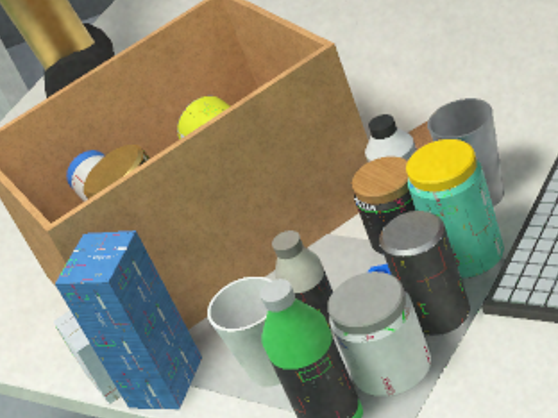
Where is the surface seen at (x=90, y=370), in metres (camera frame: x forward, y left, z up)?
(1.293, 0.206, -0.177)

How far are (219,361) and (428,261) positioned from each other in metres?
0.281

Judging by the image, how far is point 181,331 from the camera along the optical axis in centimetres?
129.7

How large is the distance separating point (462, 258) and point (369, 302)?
6.28 inches

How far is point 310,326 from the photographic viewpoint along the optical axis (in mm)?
1111

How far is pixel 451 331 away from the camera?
1.241 m

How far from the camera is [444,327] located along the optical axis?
1236 millimetres

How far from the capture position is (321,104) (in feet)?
4.451

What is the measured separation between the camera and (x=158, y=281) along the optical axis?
1.258m

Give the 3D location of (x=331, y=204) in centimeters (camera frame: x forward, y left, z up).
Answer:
(142.2, -6.2, 0.5)

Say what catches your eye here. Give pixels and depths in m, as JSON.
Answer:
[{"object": "can", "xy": [426, 270], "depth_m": 1.189}, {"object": "jar", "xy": [378, 333], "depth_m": 1.150}, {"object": "box", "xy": [86, 356], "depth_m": 1.283}]

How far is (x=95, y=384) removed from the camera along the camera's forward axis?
1329 mm

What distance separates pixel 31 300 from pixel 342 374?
538mm

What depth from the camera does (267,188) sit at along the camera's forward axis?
1.363 m
